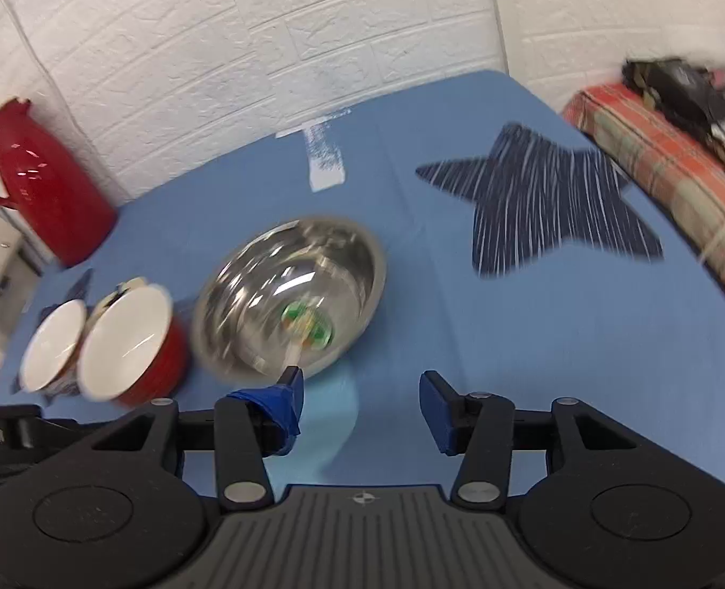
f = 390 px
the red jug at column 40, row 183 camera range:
448 millimeters
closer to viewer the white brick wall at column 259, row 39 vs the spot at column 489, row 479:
the spot at column 489, row 479
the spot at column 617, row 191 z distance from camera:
286 millimeters
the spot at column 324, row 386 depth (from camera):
261 millimeters
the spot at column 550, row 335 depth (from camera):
232 millimeters
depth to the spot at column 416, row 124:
453 millimeters
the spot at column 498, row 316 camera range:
255 millimeters
